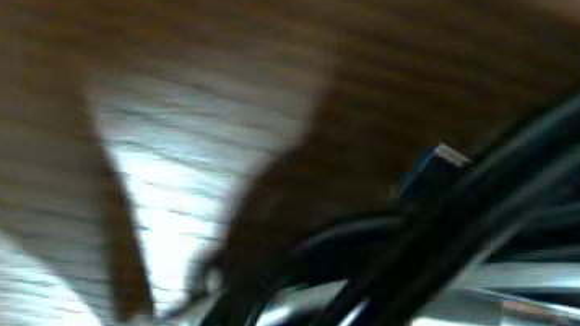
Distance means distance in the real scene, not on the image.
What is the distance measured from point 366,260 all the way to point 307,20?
0.037m

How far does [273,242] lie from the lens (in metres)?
0.092

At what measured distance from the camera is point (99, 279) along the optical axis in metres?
0.088

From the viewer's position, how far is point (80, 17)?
6.3cm

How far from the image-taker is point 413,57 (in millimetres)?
78

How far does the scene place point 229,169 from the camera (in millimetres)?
81

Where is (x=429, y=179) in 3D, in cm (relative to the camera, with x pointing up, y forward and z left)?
(-0.3, 8.7, -2.2)

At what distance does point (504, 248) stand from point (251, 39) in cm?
4.7

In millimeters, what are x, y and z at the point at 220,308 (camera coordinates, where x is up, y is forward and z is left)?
(-24, 84, 11)

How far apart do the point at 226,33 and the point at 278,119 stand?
0.015 metres

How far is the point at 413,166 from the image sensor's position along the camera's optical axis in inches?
3.50

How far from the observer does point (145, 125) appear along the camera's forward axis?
2.89 inches

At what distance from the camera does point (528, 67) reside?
0.083 m

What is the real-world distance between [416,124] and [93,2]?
0.165ft

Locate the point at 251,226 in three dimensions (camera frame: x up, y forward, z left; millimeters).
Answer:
(-11, 89, 7)

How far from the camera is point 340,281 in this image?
82 mm

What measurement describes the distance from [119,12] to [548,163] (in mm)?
58

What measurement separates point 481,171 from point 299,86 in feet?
0.089
